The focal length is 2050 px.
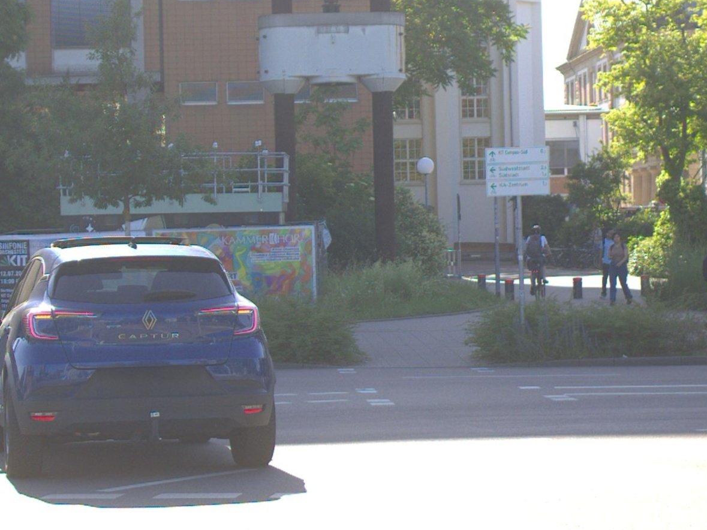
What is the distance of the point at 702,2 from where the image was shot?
62.8 meters

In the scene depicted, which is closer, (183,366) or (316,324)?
(183,366)

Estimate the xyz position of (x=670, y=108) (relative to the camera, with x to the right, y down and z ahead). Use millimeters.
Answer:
(10755, -5290, 69853)

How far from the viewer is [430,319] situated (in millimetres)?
40858

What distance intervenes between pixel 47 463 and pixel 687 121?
5695 centimetres

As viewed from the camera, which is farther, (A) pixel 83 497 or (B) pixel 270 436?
(B) pixel 270 436

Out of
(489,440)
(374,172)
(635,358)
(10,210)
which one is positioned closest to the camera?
(489,440)

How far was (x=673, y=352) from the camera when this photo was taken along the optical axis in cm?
3173

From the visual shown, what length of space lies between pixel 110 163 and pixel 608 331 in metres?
8.58

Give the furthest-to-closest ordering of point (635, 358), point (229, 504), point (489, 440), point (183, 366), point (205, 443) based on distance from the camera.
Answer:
point (635, 358), point (489, 440), point (205, 443), point (183, 366), point (229, 504)

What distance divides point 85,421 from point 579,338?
19.5 metres

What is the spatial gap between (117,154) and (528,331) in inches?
284

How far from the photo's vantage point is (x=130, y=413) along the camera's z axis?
12.9 m

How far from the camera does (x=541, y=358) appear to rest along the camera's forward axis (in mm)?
31693

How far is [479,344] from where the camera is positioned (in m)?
35.3

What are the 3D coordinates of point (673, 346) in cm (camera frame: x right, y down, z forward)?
(492, 125, 3168)

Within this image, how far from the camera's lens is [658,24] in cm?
7111

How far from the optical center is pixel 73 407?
12.9m

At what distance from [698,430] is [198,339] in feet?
18.2

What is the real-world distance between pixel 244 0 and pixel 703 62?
15.9 m

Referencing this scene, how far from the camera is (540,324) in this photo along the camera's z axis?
31.9 metres

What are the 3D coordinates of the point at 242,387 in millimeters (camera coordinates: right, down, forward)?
(-709, 779, 13130)

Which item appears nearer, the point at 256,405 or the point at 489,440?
the point at 256,405
